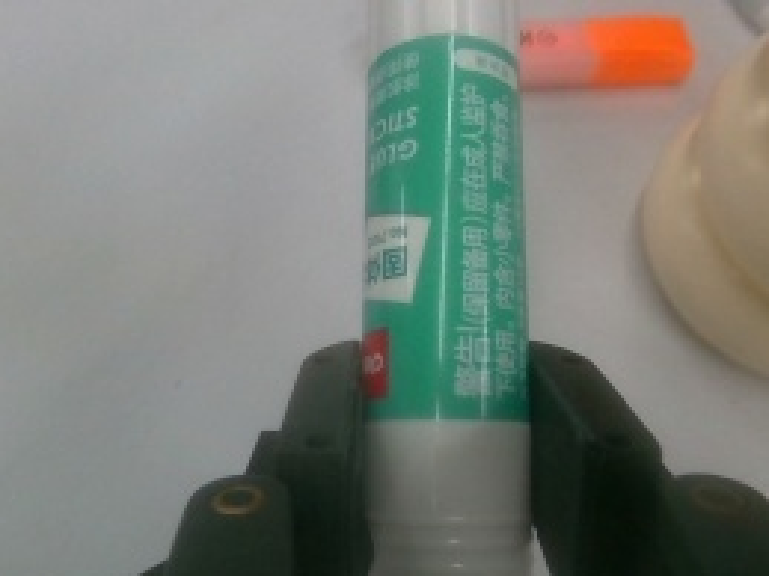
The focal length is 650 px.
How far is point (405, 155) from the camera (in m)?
0.092
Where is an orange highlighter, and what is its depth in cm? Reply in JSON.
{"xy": [630, 51], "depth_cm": 23.3}
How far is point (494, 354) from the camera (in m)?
0.087
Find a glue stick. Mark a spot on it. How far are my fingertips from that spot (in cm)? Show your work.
Where the fingertips would meet: pixel (435, 399), depth ≈ 11.4 cm
Glue stick: pixel (443, 310), depth ≈ 8.8 cm
Ahead = object depth - fingertip depth = 8.8 - 11.4 = -2.6 cm
Right of the fingertips ≈ -0.1 cm
Down from the fingertips ≈ -1.4 cm
Total distance = √(ahead² + right² + down²) = √((-2.6)² + (-0.1)² + (-1.4)²) = 3.0 cm
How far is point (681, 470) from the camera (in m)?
0.196
